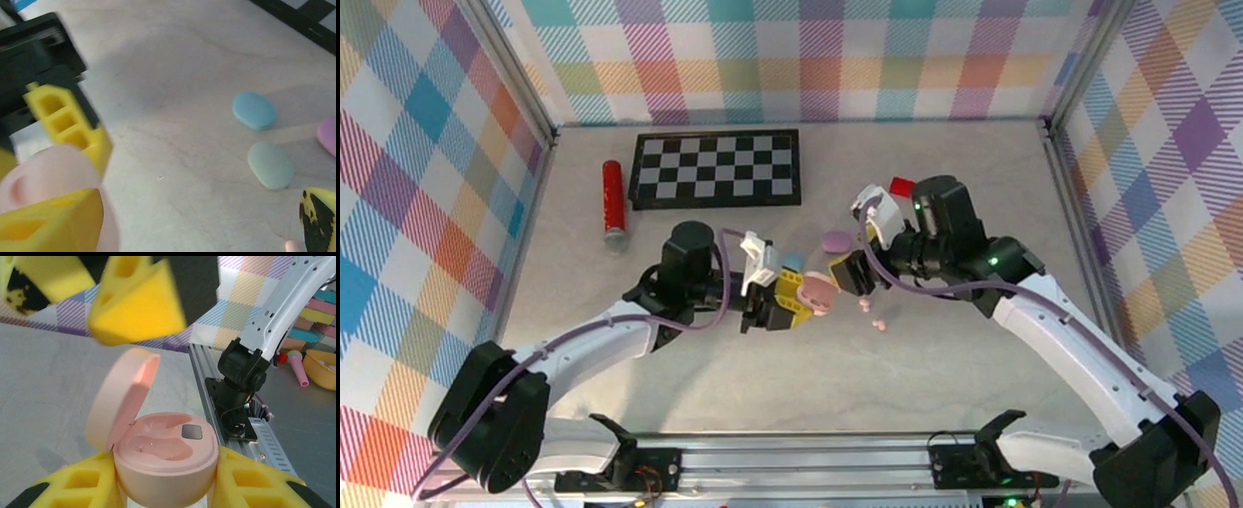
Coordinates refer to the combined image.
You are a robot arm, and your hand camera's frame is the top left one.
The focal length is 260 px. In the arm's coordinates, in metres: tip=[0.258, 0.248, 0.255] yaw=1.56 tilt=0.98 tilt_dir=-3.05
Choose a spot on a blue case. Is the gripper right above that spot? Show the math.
Blue case: at (254, 109)
Spot straight below the gripper: (230, 235)
Error right in the image ≈ 0.040 m
Error up in the image ≈ 0.145 m
Image right, in the arm's axes = (cos(yaw), sin(yaw)) = (cos(1.56), sin(1.56)) = (0.011, 1.000)
Image up, in the arm's axes = (-sin(yaw), cos(yaw)) = (-1.000, 0.011)
Move = error right · image right + error up · image up = 0.040 · (0.011, 1.000) + 0.145 · (-1.000, 0.011) = (-0.145, 0.042) m
Target = tip + move = (0.258, 0.248) + (-0.145, 0.042) = (0.113, 0.290) m
Distance to move = √((-0.145)² + 0.042²) = 0.151 m
Lined up (within 0.02 m)? 0.151 ≥ 0.02, so no
